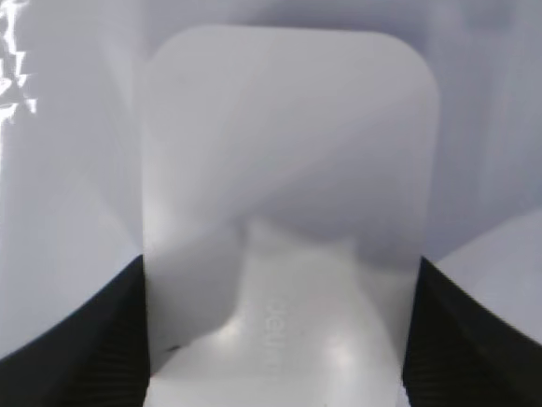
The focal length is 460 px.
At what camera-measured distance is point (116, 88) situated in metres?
0.13

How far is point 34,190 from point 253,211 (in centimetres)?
8.5

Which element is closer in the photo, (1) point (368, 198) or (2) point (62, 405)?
(2) point (62, 405)

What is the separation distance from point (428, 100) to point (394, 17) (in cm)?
3.6

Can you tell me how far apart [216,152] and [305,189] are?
0.02m

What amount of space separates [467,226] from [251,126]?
0.08m

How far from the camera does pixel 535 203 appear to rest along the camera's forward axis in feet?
0.42

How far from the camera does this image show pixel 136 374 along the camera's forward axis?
0.323 ft

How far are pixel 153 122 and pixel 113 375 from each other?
0.158ft

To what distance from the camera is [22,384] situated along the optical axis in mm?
67

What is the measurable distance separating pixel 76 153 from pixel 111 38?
1.42 inches

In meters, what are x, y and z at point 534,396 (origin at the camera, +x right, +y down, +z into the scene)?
(0.035, 0.026, 0.062)

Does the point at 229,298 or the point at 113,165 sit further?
the point at 113,165

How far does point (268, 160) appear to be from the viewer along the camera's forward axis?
95mm

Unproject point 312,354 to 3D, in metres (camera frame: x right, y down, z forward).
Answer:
(0.010, 0.035, 0.108)

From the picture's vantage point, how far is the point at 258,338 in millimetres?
107

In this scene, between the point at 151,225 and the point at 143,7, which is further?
the point at 143,7

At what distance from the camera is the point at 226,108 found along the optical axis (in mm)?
92

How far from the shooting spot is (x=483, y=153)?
125 mm

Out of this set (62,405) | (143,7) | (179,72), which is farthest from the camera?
(143,7)

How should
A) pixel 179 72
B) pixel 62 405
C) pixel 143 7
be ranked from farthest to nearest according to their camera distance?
1. pixel 143 7
2. pixel 179 72
3. pixel 62 405

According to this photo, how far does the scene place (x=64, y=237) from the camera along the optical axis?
15.0 centimetres

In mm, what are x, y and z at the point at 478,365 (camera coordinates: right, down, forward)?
(33, 26, 74)
